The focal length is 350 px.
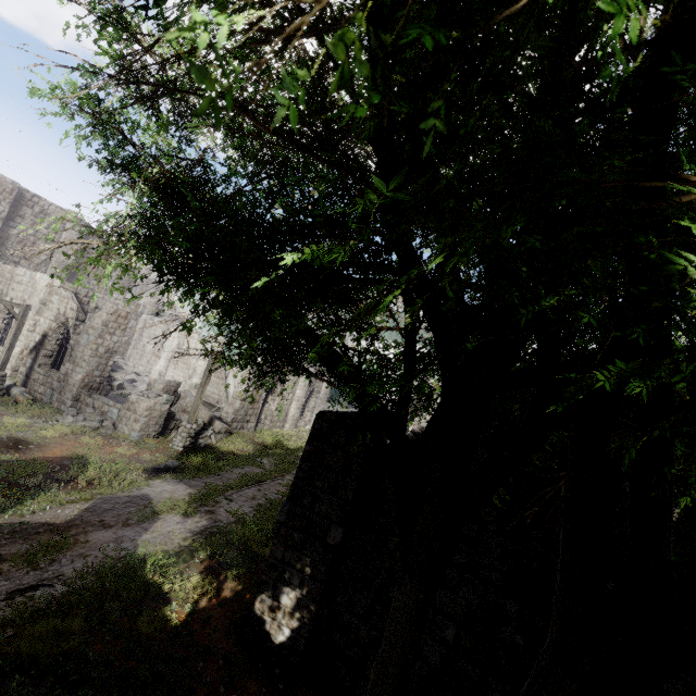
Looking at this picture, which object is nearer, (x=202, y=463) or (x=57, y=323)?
(x=202, y=463)

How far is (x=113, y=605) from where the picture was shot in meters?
6.57

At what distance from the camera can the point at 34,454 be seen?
38.2ft

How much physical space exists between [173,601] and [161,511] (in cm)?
367

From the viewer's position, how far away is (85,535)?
8.30m

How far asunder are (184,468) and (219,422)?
6.23 metres

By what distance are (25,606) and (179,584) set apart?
2.53 meters

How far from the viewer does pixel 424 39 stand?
0.53 meters

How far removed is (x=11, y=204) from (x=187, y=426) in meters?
23.7

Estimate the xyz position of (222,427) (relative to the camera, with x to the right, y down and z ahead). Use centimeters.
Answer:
(-747, 475, 2069)

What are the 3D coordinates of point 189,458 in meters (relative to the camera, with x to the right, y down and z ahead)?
(-6.99, 4.88, 15.38)

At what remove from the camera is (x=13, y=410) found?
1494 centimetres

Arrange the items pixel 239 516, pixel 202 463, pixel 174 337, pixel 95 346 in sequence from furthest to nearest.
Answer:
pixel 174 337 > pixel 95 346 > pixel 202 463 > pixel 239 516

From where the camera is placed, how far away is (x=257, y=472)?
16250 millimetres

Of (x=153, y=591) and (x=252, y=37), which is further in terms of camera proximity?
(x=153, y=591)

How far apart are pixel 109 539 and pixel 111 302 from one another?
31.6 meters

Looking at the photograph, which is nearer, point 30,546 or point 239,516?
point 30,546

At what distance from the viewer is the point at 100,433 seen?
50.3ft

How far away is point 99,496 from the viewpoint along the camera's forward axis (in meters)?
10.0

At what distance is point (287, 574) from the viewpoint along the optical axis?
6.81 m

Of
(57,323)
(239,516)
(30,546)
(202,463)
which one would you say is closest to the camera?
(30,546)

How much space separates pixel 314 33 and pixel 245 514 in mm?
12689

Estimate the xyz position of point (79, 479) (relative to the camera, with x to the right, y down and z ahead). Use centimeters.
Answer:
(-813, 397, 1055)
